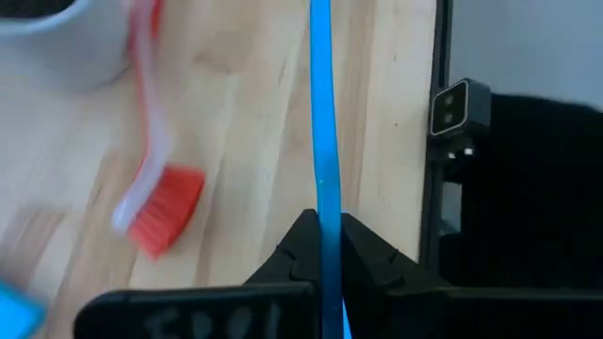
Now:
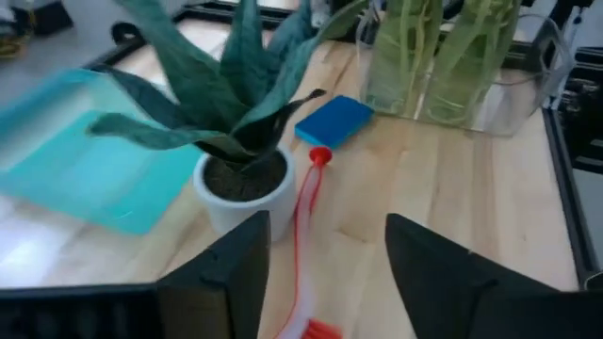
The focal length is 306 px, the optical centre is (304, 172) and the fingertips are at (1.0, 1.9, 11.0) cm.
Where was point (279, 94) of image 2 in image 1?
out of view
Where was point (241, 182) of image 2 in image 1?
out of view
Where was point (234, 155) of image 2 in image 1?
out of view
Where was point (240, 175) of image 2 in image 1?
out of view
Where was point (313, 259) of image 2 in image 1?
[166, 97]
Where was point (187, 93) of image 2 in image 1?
out of view
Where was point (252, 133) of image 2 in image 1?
out of view
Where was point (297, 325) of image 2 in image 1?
[151, 171]
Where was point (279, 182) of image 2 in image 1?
out of view
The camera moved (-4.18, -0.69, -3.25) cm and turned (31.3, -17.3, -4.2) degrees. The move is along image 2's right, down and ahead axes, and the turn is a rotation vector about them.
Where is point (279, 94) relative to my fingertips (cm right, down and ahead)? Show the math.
Match in image 1: out of view, so can't triangulate
Depth by eye ≈ 20.0 cm
Right of the camera = (x − centre x) × depth / focal length = (279 − 304) × 20.0 / 306 = -1.6 cm
Down from the camera = (y − centre y) × depth / focal length = (94 − 172) × 20.0 / 306 = -5.1 cm
Offset = (right, down, depth) − fingertips = (-1.6, -5.1, 20.0) − (1.0, 1.9, 11.0) = (-2.6, -7.0, 9.0) cm
Between the fingers? no
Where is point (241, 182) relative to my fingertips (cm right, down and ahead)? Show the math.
Match in image 1: out of view, so can't triangulate
Depth by eye ≈ 27.9 cm
Right of the camera = (x − centre x) × depth / focal length = (241 − 304) × 27.9 / 306 = -5.7 cm
Down from the camera = (y − centre y) × depth / focal length = (182 − 172) × 27.9 / 306 = 0.9 cm
Offset = (right, down, depth) − fingertips = (-5.7, 0.9, 27.9) − (1.0, 1.9, 11.0) = (-6.7, -1.0, 16.9) cm
Between the fingers? no
